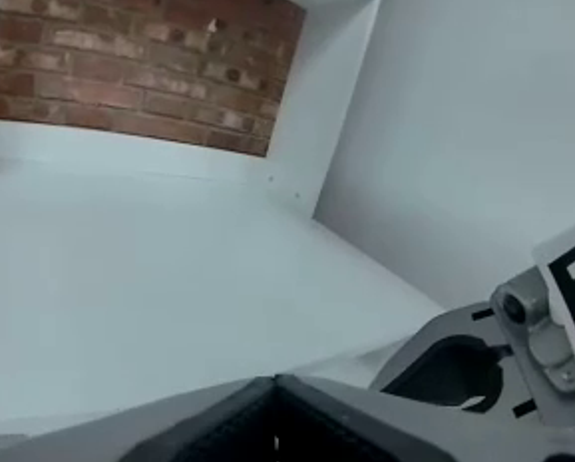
Depth comparison of point [377, 212] and point [233, 78]: the farther is point [377, 212].
The 3D distance between point [251, 202] and point [233, 78] comes to 365 millimeters.
In the depth comparison of point [251, 202] and point [203, 371], the closer one is point [203, 371].
